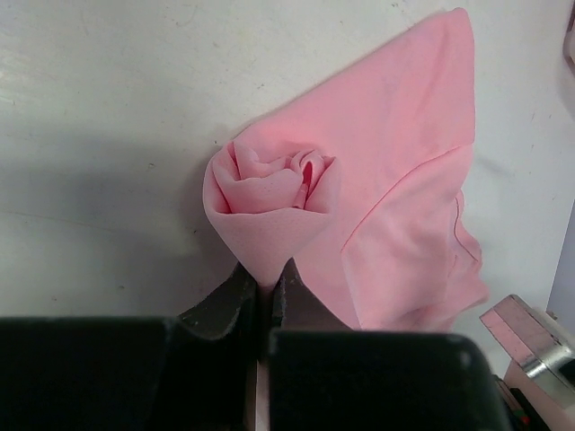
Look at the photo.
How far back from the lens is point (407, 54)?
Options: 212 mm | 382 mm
212 mm
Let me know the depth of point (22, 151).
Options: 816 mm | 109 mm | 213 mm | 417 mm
109 mm
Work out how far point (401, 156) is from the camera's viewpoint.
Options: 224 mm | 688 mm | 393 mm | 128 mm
224 mm
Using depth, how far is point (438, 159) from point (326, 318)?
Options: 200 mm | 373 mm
200 mm
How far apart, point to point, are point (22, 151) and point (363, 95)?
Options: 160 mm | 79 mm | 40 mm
160 mm
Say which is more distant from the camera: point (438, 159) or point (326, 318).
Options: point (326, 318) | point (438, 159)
point (438, 159)
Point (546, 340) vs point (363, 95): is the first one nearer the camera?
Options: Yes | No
Yes
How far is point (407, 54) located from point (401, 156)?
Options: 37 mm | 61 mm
61 mm
